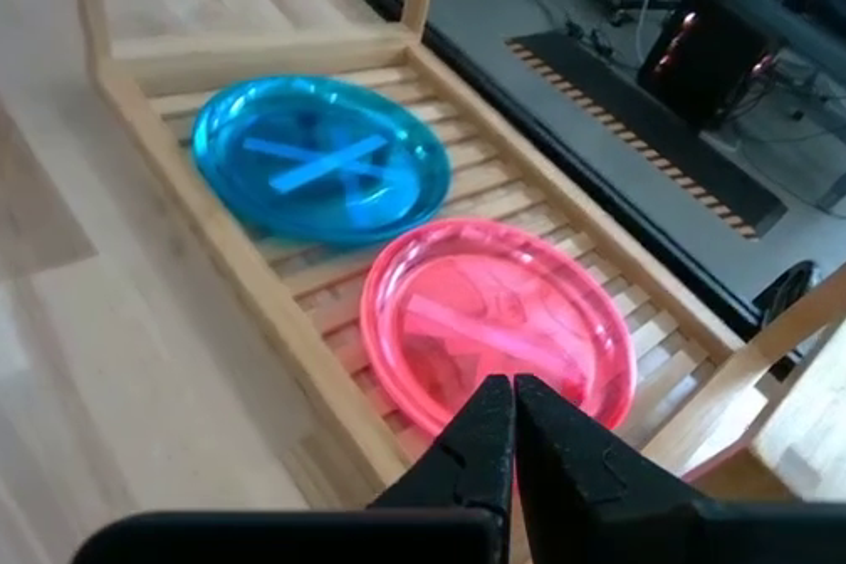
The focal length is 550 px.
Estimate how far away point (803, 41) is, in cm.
250.5
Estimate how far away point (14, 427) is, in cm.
21.3
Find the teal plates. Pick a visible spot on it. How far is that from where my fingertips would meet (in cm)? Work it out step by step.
Where the fingertips would meet: pixel (516, 396), depth ≈ 10.9 cm
Teal plates: pixel (321, 155), depth ≈ 36.2 cm
Forward = object depth − fingertip depth = 36.2 − 10.9 = 25.3 cm
Right of the fingertips ≈ -10.5 cm
Down from the fingertips ≈ -11.6 cm
Straight-line distance = √(forward² + right² + down²) = √(25.3² + (-10.5)² + (-11.6)²) = 29.7 cm
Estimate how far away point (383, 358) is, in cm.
27.1
